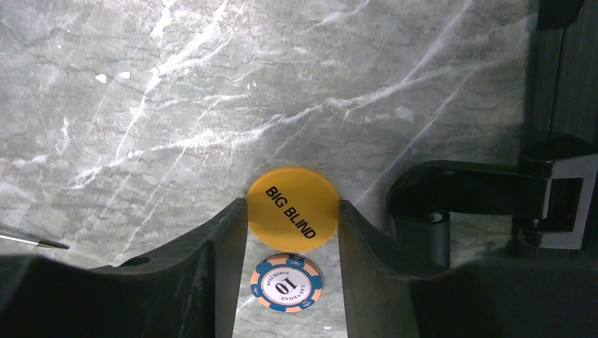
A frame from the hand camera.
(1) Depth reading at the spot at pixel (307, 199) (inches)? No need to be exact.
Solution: The depth at the spot at pixel (307, 199) is 6 in.
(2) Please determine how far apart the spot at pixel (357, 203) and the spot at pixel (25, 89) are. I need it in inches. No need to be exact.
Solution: Between the spot at pixel (357, 203) and the spot at pixel (25, 89), the distance is 6 in.
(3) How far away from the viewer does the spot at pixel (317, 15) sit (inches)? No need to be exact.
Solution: In this image, the depth of the spot at pixel (317, 15) is roughly 5 in.
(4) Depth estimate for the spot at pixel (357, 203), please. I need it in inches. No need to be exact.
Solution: Along the camera's viewing axis, the spot at pixel (357, 203) is 6 in out.
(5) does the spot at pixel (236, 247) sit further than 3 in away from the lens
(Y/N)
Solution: Y
